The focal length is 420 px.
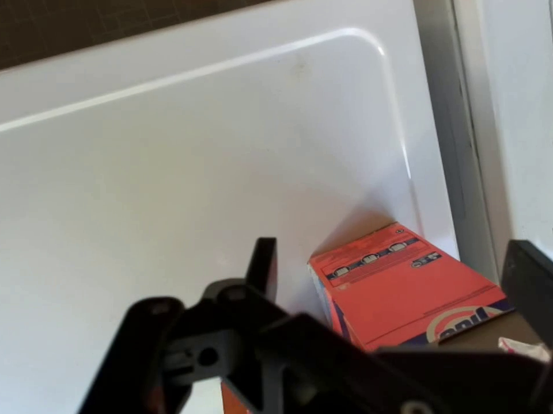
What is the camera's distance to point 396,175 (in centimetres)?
40.7

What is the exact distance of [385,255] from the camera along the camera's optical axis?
36.5 centimetres

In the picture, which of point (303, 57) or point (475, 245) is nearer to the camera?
point (303, 57)

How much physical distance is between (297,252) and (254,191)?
2.89 inches

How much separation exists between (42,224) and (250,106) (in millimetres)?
196

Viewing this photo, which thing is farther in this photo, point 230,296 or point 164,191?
point 164,191

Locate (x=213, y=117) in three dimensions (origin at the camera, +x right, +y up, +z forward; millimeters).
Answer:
(-52, 76, 363)

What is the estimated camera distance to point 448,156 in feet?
1.551

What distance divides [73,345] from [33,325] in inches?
1.45

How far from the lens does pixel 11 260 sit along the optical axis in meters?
0.361

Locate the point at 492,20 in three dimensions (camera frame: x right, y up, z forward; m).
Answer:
(0.206, 0.178, 0.390)

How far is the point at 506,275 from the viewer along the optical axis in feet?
0.497

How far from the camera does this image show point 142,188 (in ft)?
1.202

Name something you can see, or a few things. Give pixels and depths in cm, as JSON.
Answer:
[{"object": "box", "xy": [408, 282], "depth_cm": 31.2}]

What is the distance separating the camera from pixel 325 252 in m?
0.410

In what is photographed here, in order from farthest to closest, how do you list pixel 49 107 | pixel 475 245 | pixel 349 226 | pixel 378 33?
1. pixel 475 245
2. pixel 349 226
3. pixel 378 33
4. pixel 49 107

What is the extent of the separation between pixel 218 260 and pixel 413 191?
0.202 metres

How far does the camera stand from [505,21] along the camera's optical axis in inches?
15.45
